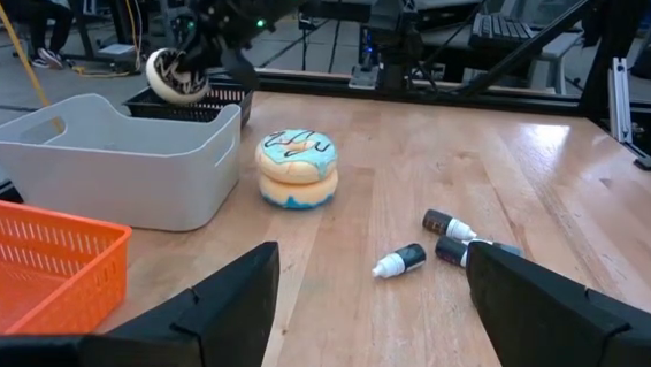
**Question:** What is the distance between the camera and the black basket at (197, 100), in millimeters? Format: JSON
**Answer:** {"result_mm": 499}

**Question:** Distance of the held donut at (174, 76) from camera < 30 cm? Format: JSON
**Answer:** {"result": false}

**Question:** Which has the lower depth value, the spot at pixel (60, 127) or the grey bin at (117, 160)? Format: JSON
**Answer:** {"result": "grey bin at (117, 160)"}

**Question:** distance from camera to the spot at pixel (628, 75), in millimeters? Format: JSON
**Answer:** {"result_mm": 614}

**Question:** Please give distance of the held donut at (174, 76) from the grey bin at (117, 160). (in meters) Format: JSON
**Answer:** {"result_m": 0.186}

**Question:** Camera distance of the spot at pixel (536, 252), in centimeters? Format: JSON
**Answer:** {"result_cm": 33.2}

